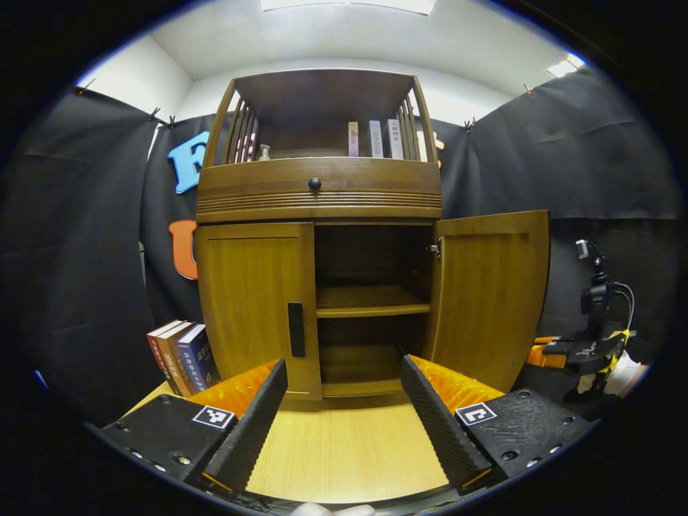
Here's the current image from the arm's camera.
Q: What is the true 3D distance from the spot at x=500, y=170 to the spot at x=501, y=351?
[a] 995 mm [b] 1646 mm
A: [a] 995 mm
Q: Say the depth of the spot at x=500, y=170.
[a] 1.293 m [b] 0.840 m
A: [b] 0.840 m
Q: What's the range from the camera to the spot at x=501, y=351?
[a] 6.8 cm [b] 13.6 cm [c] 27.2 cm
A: [c] 27.2 cm
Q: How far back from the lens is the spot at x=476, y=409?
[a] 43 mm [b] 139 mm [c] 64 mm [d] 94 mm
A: [c] 64 mm
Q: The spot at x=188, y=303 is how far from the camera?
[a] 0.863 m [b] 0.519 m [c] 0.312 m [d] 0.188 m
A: [a] 0.863 m
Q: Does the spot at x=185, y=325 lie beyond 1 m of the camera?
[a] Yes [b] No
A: [b] No
